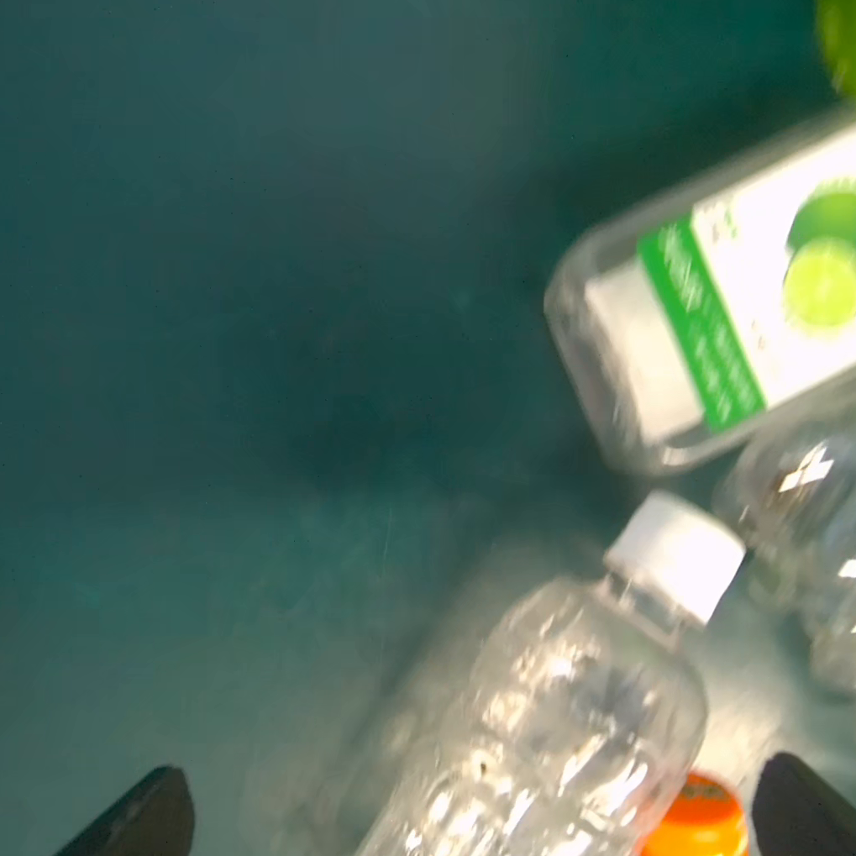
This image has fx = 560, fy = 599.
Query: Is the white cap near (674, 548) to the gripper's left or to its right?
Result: Right, I think.
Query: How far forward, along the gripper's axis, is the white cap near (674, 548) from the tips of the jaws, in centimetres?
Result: The white cap near (674, 548): 6.1 cm.
